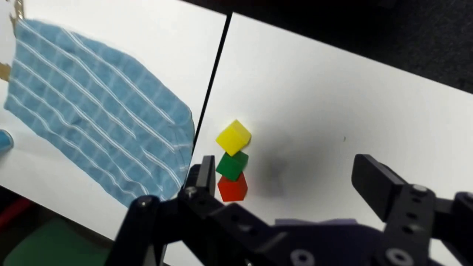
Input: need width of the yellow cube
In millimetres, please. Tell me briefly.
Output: Somewhere near 63mm.
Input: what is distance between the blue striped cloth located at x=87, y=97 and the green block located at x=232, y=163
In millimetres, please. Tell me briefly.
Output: I'd say 401mm.
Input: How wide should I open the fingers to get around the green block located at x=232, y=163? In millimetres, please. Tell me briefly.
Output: Close to 50mm.
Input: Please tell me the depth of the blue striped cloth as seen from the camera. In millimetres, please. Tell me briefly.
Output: It's roughly 627mm from the lens.
